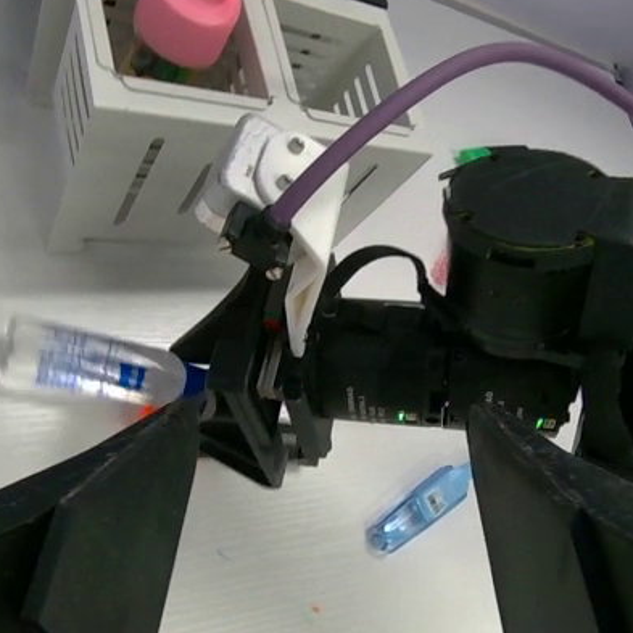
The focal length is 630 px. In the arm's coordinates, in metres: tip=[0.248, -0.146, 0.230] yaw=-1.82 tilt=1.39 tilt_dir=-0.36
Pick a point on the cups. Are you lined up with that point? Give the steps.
Cups: at (187, 12)
Spot straight below the gripper: (113, 545)
Offset right in the image ~ -0.038 m (measured in the arm's xy plane; from this camera angle, the point appears right of the landing spot)
Offset up in the image ~ 0.201 m
Image right, in the arm's axes = (cos(yaw), sin(yaw)) = (cos(-1.82), sin(-1.82)) = (-0.247, -0.969)
Image up, in the arm's axes = (-sin(yaw), cos(yaw)) = (0.969, -0.247)
Move = offset right * image right + offset up * image up = -0.038 * (-0.247, -0.969) + 0.201 * (0.969, -0.247) = (0.204, -0.013) m
Goal = tip + move = (0.248, -0.146) + (0.204, -0.013) = (0.452, -0.159) m
Distance to move = sqrt(0.204**2 + (-0.013)**2) = 0.204 m
Lined up (within 0.02 m)? 0.204 >= 0.02, so no
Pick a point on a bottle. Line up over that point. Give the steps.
Bottle: at (78, 363)
Spot straight below the gripper: (113, 545)
Offset right in the image ~ -0.037 m
Offset up in the image ~ 0.087 m
Image right, in the arm's axes = (cos(yaw), sin(yaw)) = (cos(-1.82), sin(-1.82)) = (-0.247, -0.969)
Image up, in the arm's axes = (-sin(yaw), cos(yaw)) = (0.969, -0.247)
Move = offset right * image right + offset up * image up = -0.037 * (-0.247, -0.969) + 0.087 * (0.969, -0.247) = (0.093, 0.014) m
Goal = tip + move = (0.248, -0.146) + (0.093, 0.014) = (0.341, -0.132) m
Distance to move = sqrt(0.093**2 + 0.014**2) = 0.094 m
Already lined up (within 0.02 m)? 0.094 >= 0.02, so no
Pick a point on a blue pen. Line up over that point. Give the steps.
Blue pen: at (419, 509)
Spot straight below the gripper: (113, 545)
Offset right in the image ~ 0.188 m
Offset up in the image ~ 0.037 m
Image right, in the arm's axes = (cos(yaw), sin(yaw)) = (cos(-1.82), sin(-1.82)) = (-0.247, -0.969)
Image up, in the arm's axes = (-sin(yaw), cos(yaw)) = (0.969, -0.247)
Move = offset right * image right + offset up * image up = 0.188 * (-0.247, -0.969) + 0.037 * (0.969, -0.247) = (-0.011, -0.191) m
Goal = tip + move = (0.248, -0.146) + (-0.011, -0.191) = (0.237, -0.337) m
Distance to move = sqrt((-0.011)**2 + (-0.191)**2) = 0.191 m
Already lined up (within 0.02 m)? 0.191 >= 0.02, so no
